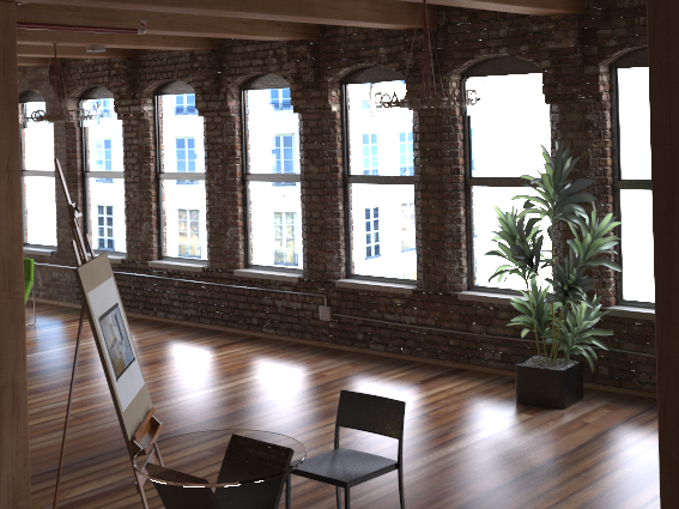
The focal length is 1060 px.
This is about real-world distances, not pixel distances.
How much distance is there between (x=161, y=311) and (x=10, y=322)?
6242 millimetres

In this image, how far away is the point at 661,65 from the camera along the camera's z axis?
11.3 feet

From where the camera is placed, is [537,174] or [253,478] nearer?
[253,478]

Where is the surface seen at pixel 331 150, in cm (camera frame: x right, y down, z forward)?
(-8, -106, 1072)

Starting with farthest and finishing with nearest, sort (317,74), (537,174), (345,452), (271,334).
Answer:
1. (271,334)
2. (317,74)
3. (537,174)
4. (345,452)

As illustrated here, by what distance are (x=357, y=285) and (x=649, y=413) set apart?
3.29m

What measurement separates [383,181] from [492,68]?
1652mm

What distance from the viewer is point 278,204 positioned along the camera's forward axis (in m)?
11.5

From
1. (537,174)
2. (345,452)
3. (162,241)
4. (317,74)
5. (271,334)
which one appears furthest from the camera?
(162,241)

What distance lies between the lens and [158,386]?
31.3 feet

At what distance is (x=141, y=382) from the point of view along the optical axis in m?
6.30

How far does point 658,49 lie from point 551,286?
5257mm

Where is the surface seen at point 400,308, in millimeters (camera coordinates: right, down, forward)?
(584, 508, 10330)

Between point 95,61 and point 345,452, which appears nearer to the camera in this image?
point 345,452

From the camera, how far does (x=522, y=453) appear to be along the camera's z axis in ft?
24.5

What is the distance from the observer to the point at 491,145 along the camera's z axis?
968 cm

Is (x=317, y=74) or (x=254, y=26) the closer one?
(x=254, y=26)

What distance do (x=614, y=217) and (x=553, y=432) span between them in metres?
1.83

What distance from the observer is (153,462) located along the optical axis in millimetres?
4477

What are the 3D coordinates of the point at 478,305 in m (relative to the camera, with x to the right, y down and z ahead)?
(1.25, 0.46, 9.75)

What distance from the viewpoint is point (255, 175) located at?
11.6m

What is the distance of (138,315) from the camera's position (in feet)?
42.3

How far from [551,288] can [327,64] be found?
11.2 ft
